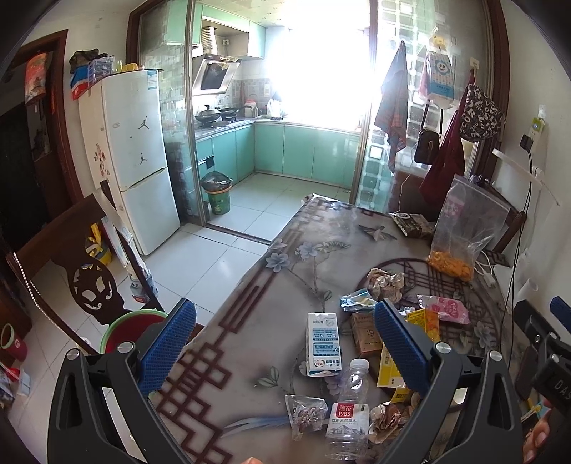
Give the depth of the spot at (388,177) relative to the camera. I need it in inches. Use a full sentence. The camera is separated from the spot at (388,177) by 44 in.
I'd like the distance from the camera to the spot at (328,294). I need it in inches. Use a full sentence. The distance from the camera to the spot at (328,294) is 18 in.
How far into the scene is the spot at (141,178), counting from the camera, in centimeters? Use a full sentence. The spot at (141,178) sits 132 cm from the camera.
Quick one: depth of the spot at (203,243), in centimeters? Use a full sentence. The z-distance from the camera to the spot at (203,243) is 173 cm.
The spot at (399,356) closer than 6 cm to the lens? no
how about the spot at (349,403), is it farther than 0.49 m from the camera no
